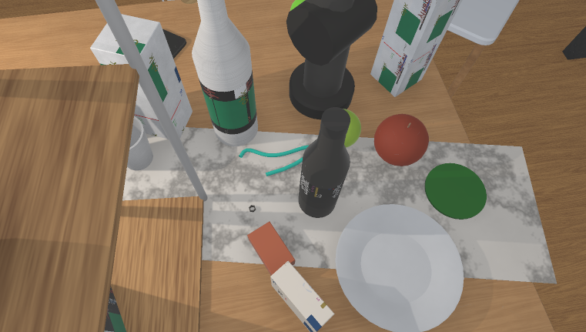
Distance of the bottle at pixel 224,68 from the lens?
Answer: roughly 18.3in
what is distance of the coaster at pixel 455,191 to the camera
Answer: roughly 23.9in
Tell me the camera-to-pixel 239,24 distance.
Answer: roughly 30.1in
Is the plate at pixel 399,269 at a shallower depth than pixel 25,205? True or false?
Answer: false
